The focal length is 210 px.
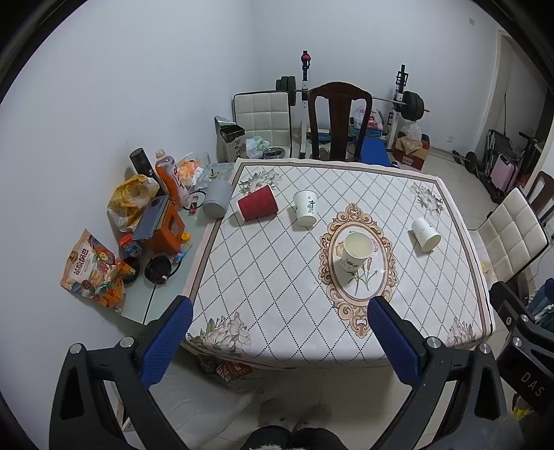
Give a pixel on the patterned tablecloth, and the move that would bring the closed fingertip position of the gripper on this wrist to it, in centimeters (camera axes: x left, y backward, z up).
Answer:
(277, 277), offset (0.2, -38.1, -6.8)

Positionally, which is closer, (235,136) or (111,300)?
(111,300)

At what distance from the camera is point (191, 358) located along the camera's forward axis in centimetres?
61.0

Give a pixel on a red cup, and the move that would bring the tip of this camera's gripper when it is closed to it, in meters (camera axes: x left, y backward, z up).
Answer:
[257,207], offset (0.057, -0.455, 0.111)

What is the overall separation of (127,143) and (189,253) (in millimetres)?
415

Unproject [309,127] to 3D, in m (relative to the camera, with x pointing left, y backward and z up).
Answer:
(-0.358, -2.216, 1.234)

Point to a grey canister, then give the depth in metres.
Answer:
[217, 197], 0.601 metres

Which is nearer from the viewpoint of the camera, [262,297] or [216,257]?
[262,297]

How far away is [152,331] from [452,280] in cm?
67.8

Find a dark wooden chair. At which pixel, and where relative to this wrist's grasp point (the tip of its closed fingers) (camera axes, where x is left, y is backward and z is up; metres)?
[339, 118], offset (-0.388, -1.027, 0.771)

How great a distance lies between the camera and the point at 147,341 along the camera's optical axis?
68 mm

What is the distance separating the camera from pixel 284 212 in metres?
0.64

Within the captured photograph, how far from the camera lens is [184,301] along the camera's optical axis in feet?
0.33

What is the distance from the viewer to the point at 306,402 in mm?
808

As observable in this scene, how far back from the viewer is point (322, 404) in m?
0.80

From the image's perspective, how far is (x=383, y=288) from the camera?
46.8 cm

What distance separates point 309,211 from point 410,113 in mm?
1913

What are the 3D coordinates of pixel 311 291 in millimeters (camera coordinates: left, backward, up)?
(-78, -482, -132)

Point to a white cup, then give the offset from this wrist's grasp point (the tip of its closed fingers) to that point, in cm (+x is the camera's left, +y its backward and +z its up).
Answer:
(357, 253), offset (-17.2, -31.0, -0.5)

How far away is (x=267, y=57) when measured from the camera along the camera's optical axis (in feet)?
5.29

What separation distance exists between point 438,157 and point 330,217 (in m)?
2.67

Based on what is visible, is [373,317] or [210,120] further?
[210,120]
